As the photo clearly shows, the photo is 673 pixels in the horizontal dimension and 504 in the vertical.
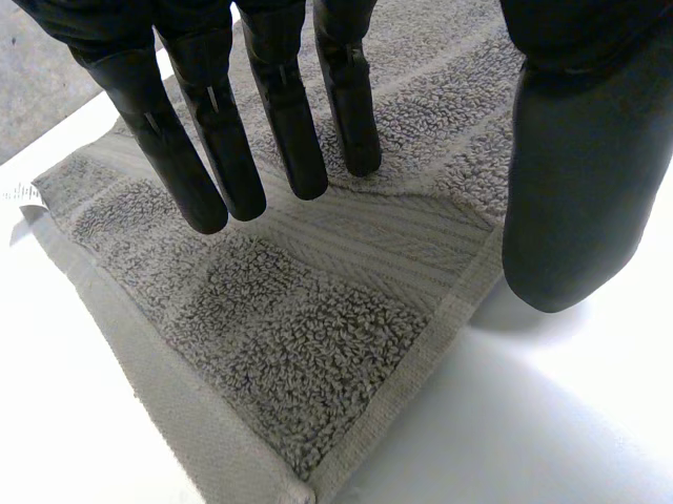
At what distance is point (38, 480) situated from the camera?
172 millimetres

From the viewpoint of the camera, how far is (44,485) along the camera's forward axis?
169 millimetres

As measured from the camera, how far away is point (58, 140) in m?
0.520

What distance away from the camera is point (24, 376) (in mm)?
217

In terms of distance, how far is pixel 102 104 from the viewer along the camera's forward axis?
1.791ft

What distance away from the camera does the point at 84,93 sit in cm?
58.2

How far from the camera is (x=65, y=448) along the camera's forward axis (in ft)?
0.581

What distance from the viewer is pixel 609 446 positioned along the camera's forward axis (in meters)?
0.117
